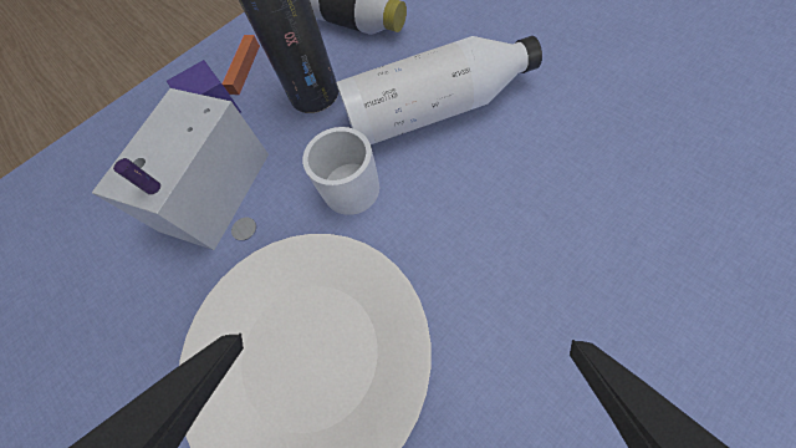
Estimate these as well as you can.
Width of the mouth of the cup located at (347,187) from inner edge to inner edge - 47 mm
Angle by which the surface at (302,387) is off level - 0°
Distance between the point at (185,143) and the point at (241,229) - 85 mm
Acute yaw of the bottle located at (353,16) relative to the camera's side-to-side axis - 29°
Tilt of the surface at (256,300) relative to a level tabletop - 23°
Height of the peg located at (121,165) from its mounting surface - 30 mm
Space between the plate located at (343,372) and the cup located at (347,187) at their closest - 27 mm
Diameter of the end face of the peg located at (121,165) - 12 mm
